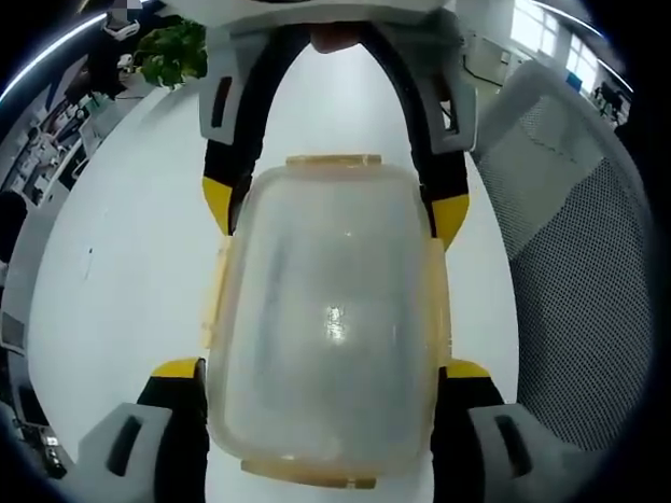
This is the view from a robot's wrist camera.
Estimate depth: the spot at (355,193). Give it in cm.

16.1 cm.

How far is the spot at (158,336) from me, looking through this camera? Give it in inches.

6.5 in.

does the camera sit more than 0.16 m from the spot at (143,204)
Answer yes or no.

Yes.

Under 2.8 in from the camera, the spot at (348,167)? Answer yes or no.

No.

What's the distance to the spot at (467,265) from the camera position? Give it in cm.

17.7 cm.

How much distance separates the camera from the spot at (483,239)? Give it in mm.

187 mm.

